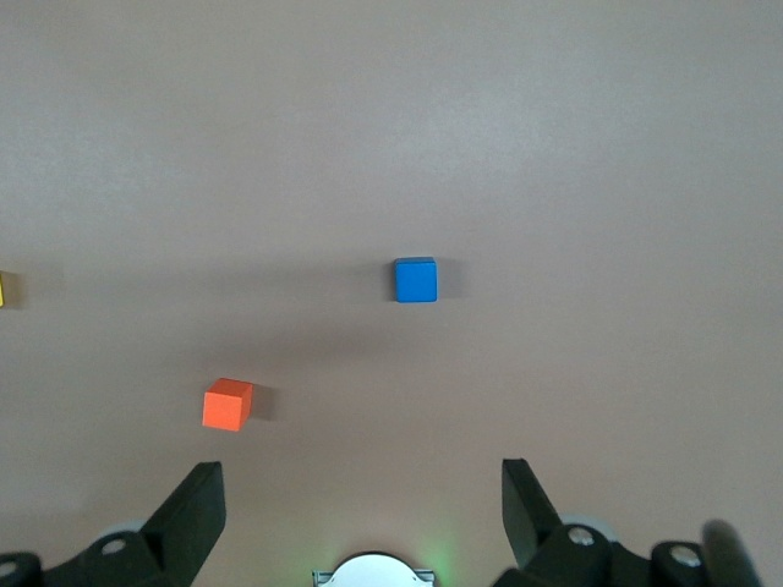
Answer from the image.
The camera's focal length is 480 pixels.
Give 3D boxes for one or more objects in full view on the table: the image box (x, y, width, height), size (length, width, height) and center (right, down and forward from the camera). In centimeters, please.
- orange cube: [202, 378, 51, 54]; [5.4, 5.2, 5.1]; [-22.0, 14.9, 64.3] cm

